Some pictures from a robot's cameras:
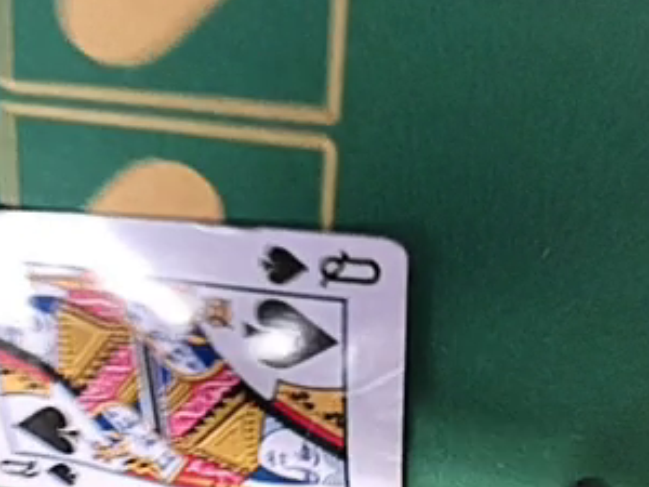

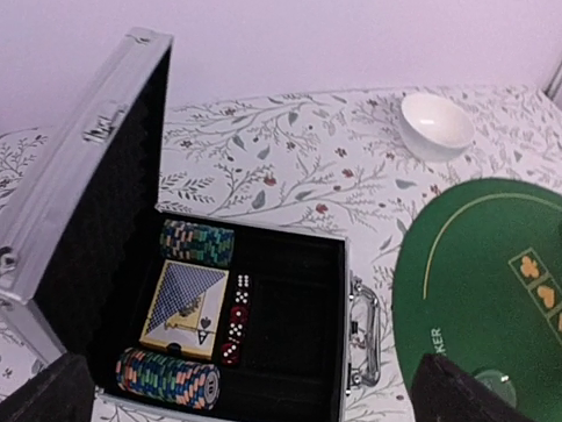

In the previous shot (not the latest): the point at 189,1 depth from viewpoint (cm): 10
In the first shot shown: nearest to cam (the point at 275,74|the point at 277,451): point at 275,74
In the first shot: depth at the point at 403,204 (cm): 10
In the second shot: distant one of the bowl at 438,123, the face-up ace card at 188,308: bowl
